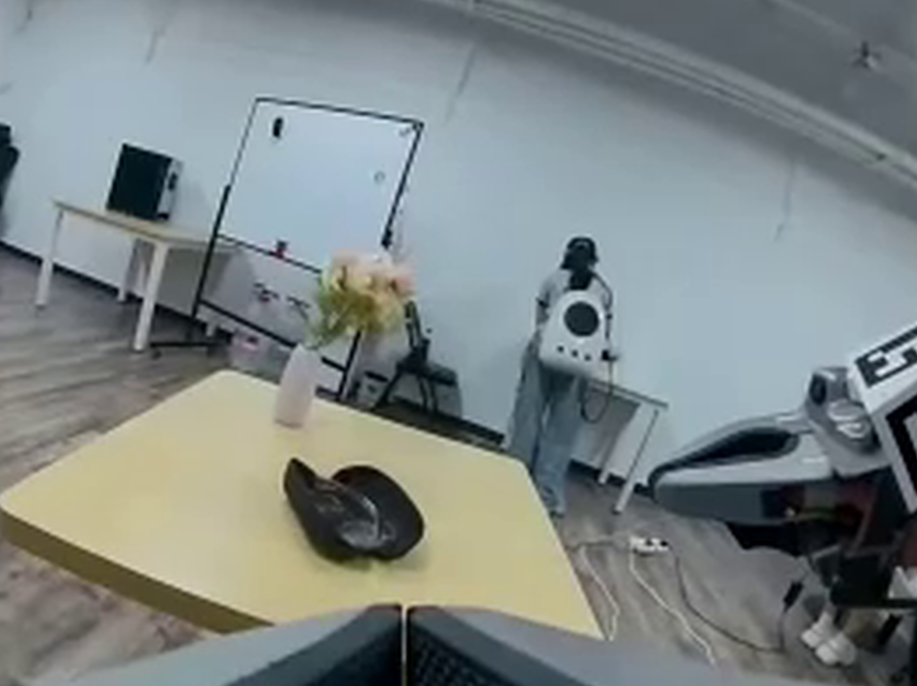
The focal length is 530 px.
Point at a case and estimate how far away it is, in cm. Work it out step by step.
Location: (351, 502)
Endpoints: (292, 508), (421, 520)
Span in pixels = √((421 − 292)² + (520 − 508)²) = 130 px
Real span ≈ 14.2 cm
Depth = focal length × real span ÷ span in pixels = 530 × 14.2 ÷ 130 = 57.9 cm
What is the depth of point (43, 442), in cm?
181.5
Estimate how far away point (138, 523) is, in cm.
46.8
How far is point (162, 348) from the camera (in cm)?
342.7
